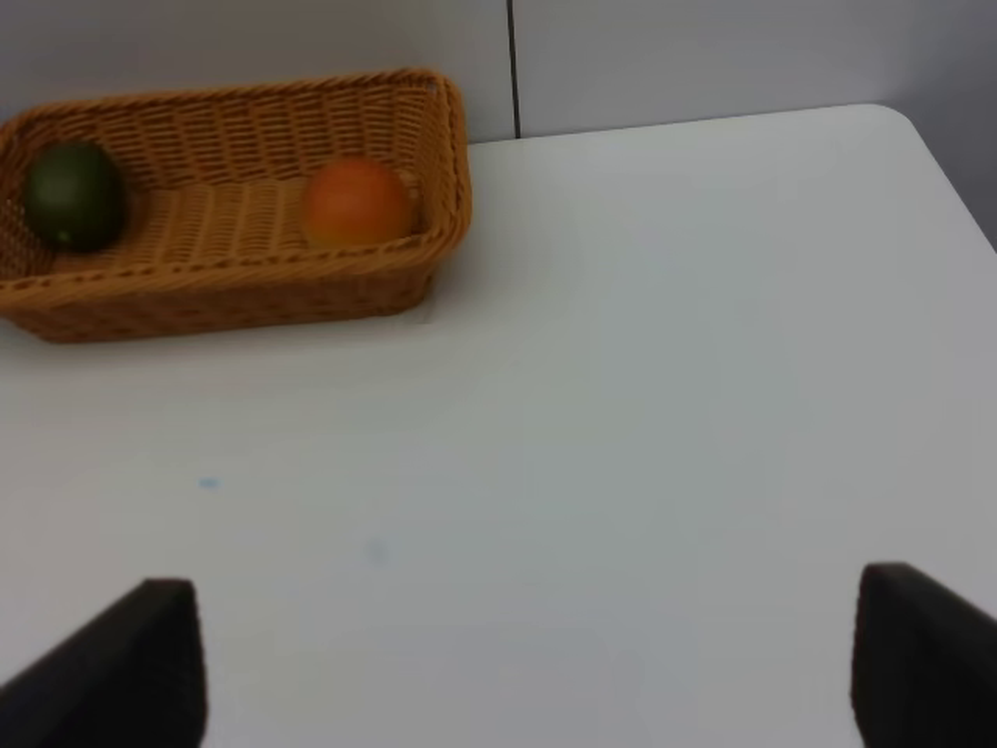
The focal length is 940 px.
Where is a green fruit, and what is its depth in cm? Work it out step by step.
Position in the image: (73, 186)
Edge pixels: (75, 142), (75, 251)
Apparent span = 251 - 142 = 109 px
True span: about 6.7 cm
Depth = focal length * true span / apparent span = 940 * 6.7 / 109 = 57.8 cm
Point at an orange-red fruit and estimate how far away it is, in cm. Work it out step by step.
Position in the image: (359, 203)
Edge pixels: (302, 206), (406, 195)
Apparent span = sqrt((406 - 302)^2 + (206 - 195)^2) = 105 px
True span: about 6.1 cm
Depth = focal length * true span / apparent span = 940 * 6.1 / 105 = 54.6 cm
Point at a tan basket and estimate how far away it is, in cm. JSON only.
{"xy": [198, 276], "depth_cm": 48.8}
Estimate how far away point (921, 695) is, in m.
0.103
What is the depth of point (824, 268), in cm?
55.7
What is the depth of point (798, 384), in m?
0.496
